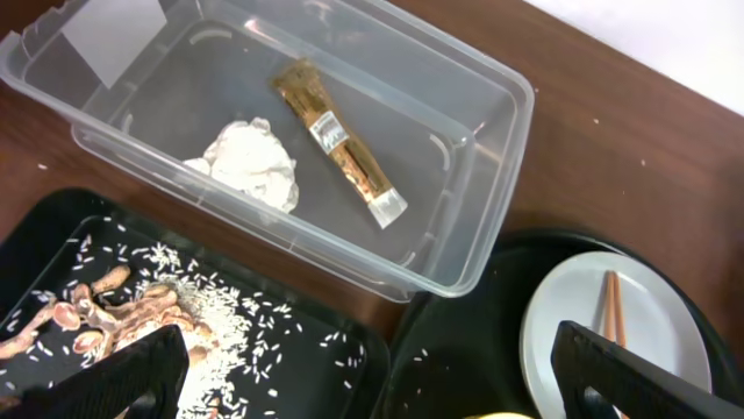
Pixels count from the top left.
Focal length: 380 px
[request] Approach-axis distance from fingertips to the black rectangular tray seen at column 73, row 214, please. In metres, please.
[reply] 0.180 metres forward.
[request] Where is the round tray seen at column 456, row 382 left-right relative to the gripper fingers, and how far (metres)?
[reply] 0.071 metres to the right.
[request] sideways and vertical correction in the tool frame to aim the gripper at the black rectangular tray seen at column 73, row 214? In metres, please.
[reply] To center the black rectangular tray seen at column 73, row 214 on the tool axis, the gripper moves 0.225 metres to the left and 0.055 metres down.
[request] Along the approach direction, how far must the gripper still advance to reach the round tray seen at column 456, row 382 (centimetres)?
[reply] 15.0 centimetres.
